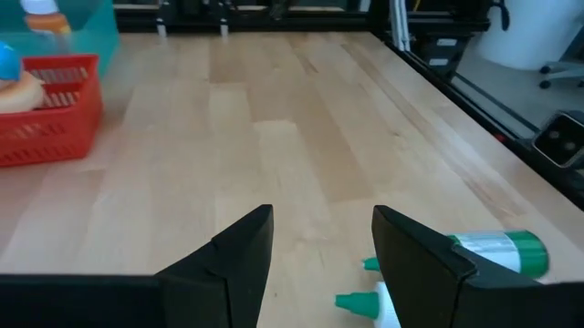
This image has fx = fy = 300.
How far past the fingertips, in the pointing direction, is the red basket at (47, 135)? 14.1 cm
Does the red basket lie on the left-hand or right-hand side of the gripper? Left
